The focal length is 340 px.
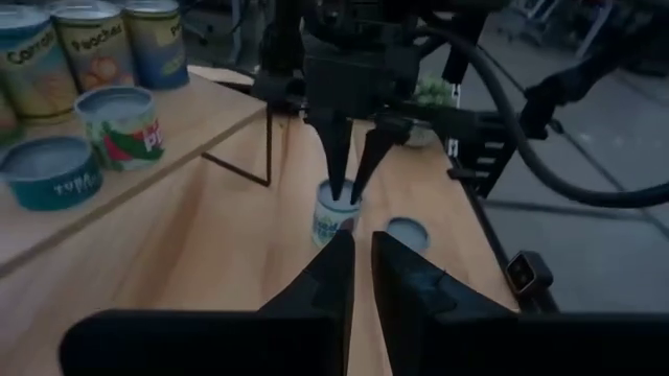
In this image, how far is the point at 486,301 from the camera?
6.4 centimetres

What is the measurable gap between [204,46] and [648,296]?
139.07 inches

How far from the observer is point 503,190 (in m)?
2.084

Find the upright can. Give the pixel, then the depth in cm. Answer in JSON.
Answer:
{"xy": [336, 217], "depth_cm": 42.6}

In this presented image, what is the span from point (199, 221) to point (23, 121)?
218mm

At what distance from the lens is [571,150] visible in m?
2.434

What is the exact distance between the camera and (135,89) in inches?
12.98

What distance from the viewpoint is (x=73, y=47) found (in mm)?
350

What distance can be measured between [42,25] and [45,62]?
0.033 meters

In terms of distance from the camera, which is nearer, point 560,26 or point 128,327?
point 128,327

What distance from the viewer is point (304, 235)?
488mm

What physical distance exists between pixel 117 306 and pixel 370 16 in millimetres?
391

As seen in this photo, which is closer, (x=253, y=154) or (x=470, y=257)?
(x=470, y=257)

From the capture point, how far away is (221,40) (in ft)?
10.292

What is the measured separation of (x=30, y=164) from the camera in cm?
27.1

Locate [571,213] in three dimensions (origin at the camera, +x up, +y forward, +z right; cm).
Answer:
(-13.6, 199.1, 139.3)

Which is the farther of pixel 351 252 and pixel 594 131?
pixel 594 131

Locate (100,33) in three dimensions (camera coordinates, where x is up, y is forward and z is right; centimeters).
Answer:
(16.7, 35.7, -25.2)
